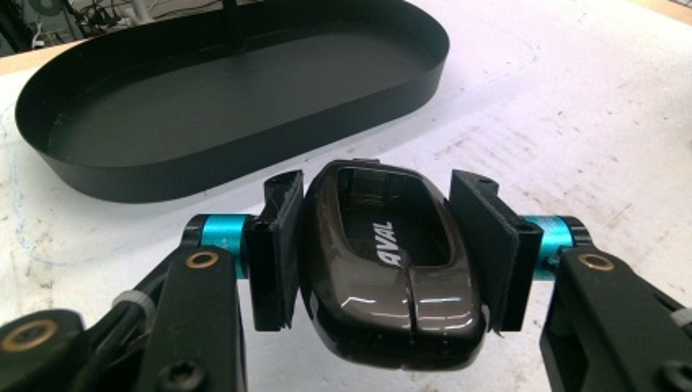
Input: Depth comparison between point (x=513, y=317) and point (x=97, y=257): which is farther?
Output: point (x=97, y=257)
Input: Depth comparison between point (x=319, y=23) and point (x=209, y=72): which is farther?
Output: point (x=319, y=23)
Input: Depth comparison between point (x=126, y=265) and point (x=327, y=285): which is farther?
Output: point (x=126, y=265)
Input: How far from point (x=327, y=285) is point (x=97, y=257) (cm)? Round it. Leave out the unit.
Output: 16
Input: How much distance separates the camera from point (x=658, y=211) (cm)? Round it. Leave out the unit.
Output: 21
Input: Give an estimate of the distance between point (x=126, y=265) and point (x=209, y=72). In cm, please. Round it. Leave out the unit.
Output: 17
